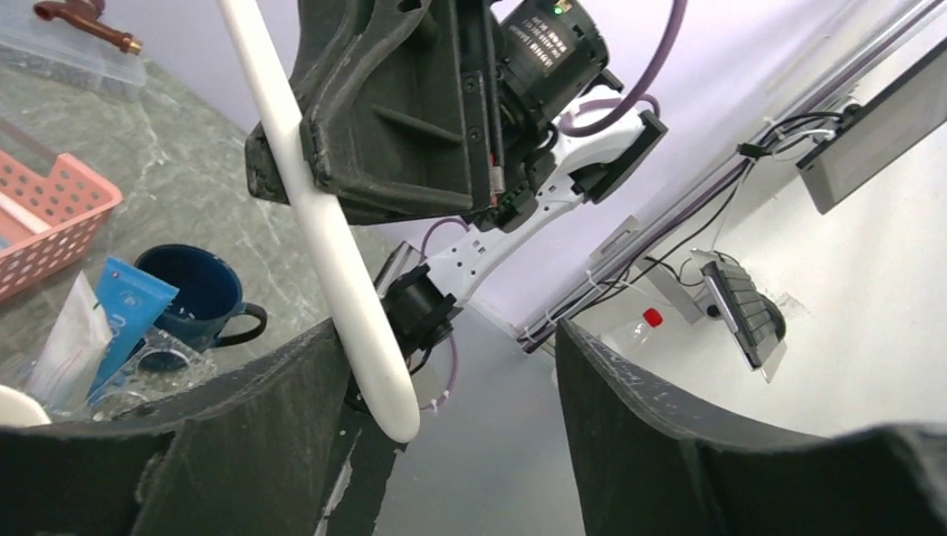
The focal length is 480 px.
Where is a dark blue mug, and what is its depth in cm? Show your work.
Position in the image: (208, 302)
Endpoints: (186, 245), (220, 347)
Span in pixels = √((220 - 186)² + (347 - 245)²) = 108 px
Actual span ≈ 10.3 cm
Depth = focal length · actual span / span in pixels = 480 · 10.3 / 108 = 45.8 cm
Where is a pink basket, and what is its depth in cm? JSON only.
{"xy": [74, 198], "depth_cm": 44.0}
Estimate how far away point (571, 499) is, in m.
0.70
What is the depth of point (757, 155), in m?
0.63
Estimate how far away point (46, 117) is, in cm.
54.8
